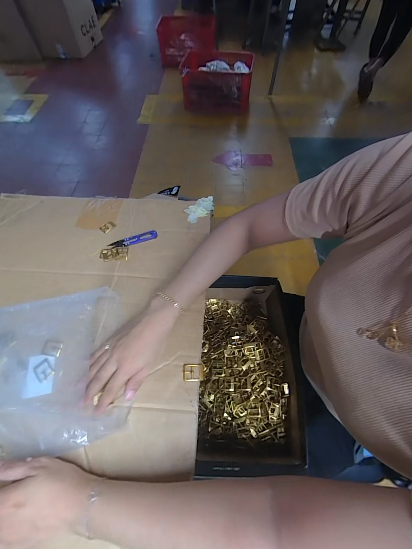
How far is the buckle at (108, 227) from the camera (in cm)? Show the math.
Opposite edges: (101, 231), (114, 222)
True span ~ 3.4 cm
Apparent span = sqrt((114 - 101)**2 + (231 - 222)**2) = 16 px
Focal length ~ 230 px
Distance = focal length * true span / apparent span = 230 * 3.4 / 16 = 48.9 cm
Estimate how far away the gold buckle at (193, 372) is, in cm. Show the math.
Opposite edges: (183, 372), (203, 372)
True span ~ 3.2 cm
Apparent span = 203 - 183 = 20 px
Distance = focal length * true span / apparent span = 230 * 3.2 / 20 = 36.8 cm
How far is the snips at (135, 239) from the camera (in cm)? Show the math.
Opposite edges: (108, 246), (157, 232)
True span ~ 10.5 cm
Apparent span = sqrt((157 - 108)**2 + (246 - 232)**2) = 51 px
Distance = focal length * true span / apparent span = 230 * 10.5 / 51 = 47.4 cm
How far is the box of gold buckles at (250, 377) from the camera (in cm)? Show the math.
Opposite edges: (248, 276), (247, 477)
True span ~ 42.0 cm
Apparent span = sqrt((248 - 247)**2 + (477 - 276)**2) = 201 px
Distance = focal length * true span / apparent span = 230 * 42.0 / 201 = 48.1 cm
